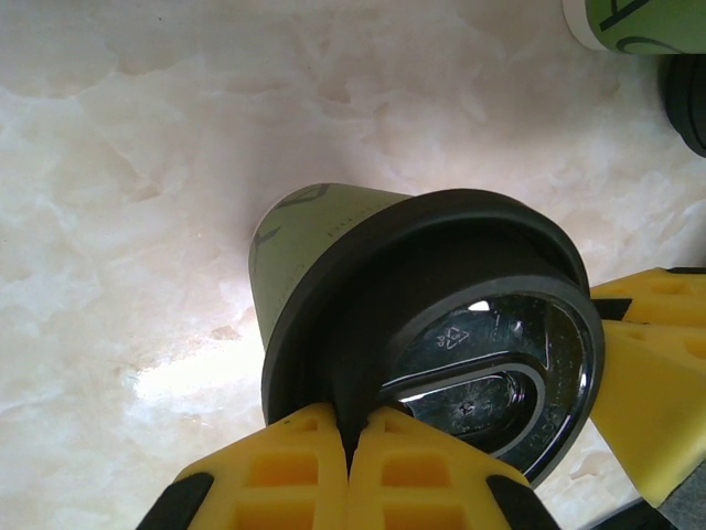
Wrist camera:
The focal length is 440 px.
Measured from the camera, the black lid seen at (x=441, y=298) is 7.5 cm away.
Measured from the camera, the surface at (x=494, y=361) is 9.2 cm away.
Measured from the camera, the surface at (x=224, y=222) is 17.8 cm away.
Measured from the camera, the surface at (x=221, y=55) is 15.6 cm away.
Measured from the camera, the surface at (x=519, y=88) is 20.2 cm away.
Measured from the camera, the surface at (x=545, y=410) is 10.6 cm away.
